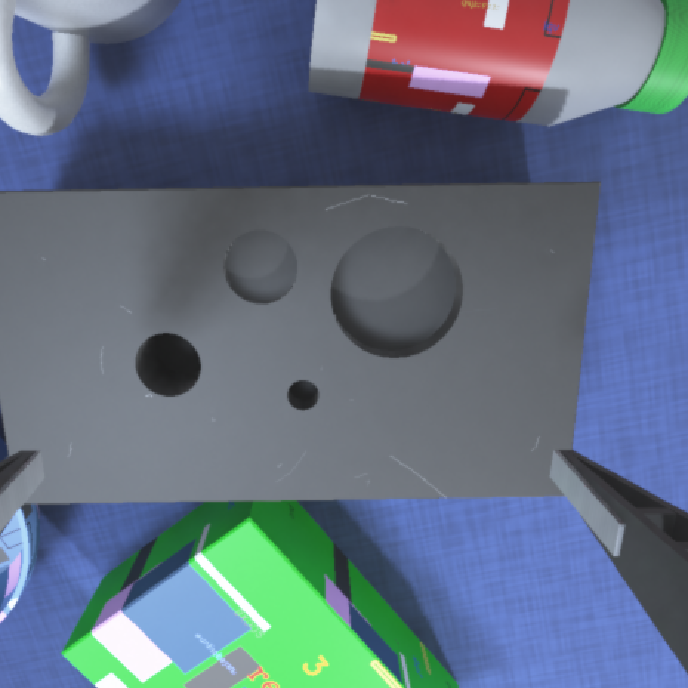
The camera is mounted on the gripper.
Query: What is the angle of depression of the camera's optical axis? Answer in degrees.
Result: 76 degrees
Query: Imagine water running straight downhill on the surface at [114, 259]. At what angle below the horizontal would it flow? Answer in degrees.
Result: 0 degrees
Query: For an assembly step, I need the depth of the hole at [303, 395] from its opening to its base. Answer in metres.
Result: 0.010m
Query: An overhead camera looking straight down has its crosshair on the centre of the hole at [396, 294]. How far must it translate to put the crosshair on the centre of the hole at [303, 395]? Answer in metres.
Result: 0.039m
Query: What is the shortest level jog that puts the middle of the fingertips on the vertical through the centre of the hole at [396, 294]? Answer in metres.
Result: 0.038m
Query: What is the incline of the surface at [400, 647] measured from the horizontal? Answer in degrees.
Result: 90 degrees
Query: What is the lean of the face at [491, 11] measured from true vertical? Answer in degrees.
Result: 85 degrees
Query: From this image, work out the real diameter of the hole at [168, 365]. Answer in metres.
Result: 0.019m
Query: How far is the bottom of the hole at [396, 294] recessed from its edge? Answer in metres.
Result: 0.008m
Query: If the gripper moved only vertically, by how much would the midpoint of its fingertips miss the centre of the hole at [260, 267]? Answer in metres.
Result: 0.037m
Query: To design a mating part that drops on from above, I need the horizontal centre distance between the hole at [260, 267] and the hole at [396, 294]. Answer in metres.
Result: 0.038m
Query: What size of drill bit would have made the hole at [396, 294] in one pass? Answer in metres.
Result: 0.036m
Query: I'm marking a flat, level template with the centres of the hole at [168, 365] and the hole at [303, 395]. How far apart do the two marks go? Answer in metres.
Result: 0.039m
